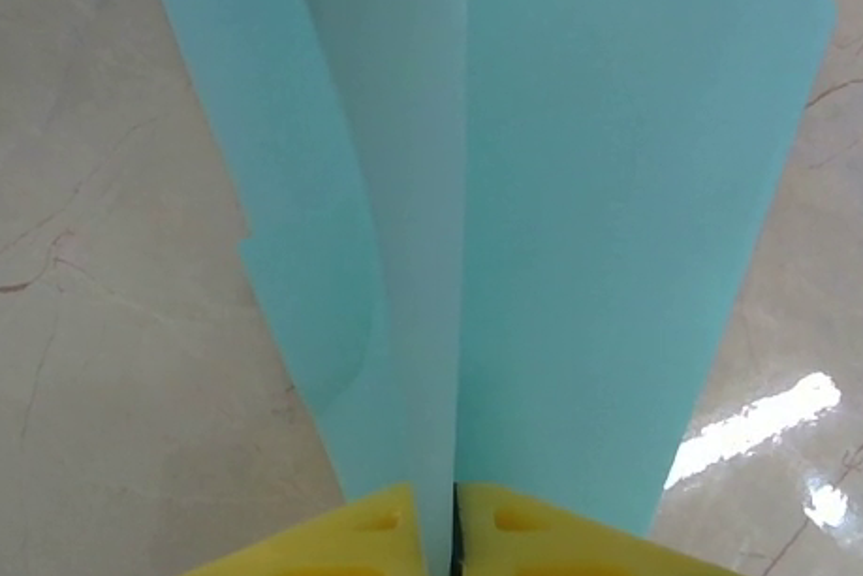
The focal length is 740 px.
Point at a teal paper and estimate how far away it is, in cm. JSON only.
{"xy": [508, 153], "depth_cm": 10.8}
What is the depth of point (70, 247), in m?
0.100
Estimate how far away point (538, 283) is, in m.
0.107
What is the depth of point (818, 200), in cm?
11.3
